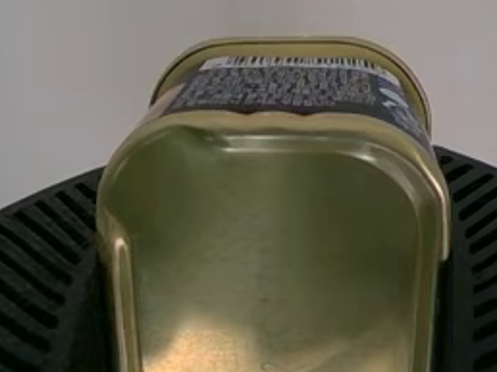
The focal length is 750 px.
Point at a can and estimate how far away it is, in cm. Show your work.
Position in the image: (272, 209)
Edge pixels: (114, 336), (432, 336)
Apparent span = 432 - 114 = 318 px
Physical span ~ 4.5 cm
Distance = focal length * physical span / apparent span = 750 * 4.5 / 318 = 10.6 cm
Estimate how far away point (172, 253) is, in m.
0.102
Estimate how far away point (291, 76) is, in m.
0.116
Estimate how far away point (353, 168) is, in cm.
9.8
